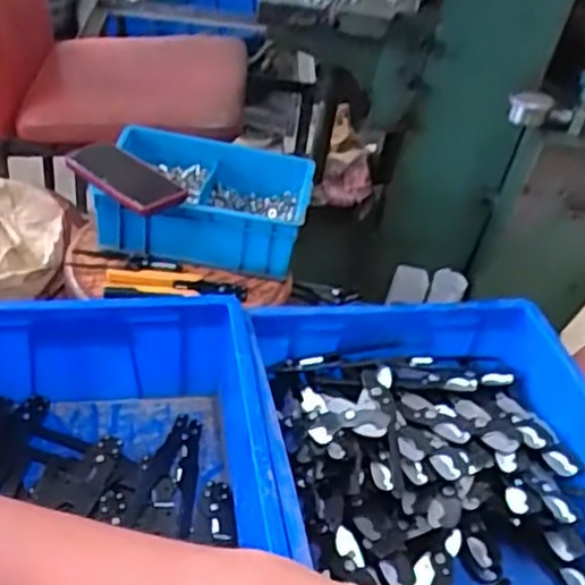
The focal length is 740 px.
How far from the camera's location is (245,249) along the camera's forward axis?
1.007 meters

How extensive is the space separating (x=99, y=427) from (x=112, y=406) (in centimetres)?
3.4

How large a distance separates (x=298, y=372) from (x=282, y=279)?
0.759 ft

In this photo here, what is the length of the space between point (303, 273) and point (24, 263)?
0.534m

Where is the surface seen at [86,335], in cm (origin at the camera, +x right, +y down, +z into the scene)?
(-22.8, 4.8, 80.2)

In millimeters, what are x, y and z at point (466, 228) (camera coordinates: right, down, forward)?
(301, -103, 1394)

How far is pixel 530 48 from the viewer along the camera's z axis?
1.176 metres

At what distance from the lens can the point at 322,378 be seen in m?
0.823

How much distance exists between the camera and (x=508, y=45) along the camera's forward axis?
1.171m

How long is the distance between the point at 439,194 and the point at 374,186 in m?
0.127

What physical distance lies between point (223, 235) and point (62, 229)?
0.434 m

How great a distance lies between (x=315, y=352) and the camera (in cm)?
84.1

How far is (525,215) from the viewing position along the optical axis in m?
1.290

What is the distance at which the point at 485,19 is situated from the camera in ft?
3.773

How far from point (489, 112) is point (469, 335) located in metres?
0.503

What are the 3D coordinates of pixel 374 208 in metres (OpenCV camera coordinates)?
(0.144, -0.145, 1.430)

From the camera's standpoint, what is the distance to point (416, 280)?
4.793ft

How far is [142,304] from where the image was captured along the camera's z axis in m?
0.800
